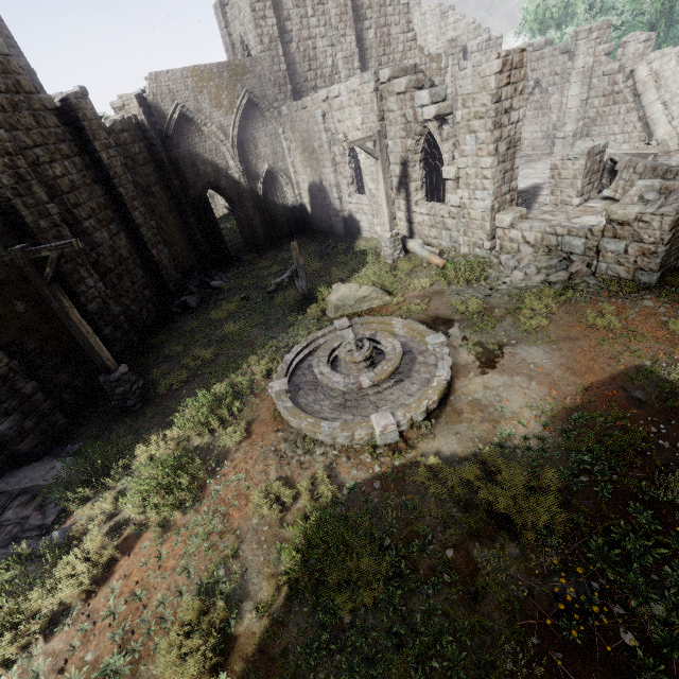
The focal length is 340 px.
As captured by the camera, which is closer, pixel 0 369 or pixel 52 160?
pixel 0 369

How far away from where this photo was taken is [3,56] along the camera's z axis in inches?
404

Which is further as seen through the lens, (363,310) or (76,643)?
(363,310)

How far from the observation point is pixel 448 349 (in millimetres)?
7688

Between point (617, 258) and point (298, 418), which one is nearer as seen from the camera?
point (298, 418)

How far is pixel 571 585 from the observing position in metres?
4.16

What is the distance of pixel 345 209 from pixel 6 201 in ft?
47.1

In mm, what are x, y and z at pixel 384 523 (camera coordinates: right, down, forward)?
(692, 2823, 5207)

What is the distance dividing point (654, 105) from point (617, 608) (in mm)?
23334

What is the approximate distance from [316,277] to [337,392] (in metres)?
8.70

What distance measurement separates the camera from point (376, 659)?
3.99 meters

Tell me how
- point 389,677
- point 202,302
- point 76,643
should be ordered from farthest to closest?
1. point 202,302
2. point 76,643
3. point 389,677

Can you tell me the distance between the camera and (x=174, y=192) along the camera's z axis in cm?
1842

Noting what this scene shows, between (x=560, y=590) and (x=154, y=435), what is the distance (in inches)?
329

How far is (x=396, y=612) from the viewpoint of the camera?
431cm

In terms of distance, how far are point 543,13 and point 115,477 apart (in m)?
44.7

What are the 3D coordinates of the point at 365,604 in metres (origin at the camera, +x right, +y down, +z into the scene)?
(0.34, 3.46, 4.44)

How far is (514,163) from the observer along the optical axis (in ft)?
35.7

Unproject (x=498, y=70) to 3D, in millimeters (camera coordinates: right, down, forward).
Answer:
(4292, -7278, 9188)

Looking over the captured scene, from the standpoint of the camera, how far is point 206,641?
14.8 feet

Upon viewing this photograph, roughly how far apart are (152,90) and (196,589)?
2102 centimetres

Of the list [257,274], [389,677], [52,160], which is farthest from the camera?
[257,274]

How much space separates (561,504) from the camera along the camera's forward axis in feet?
16.1
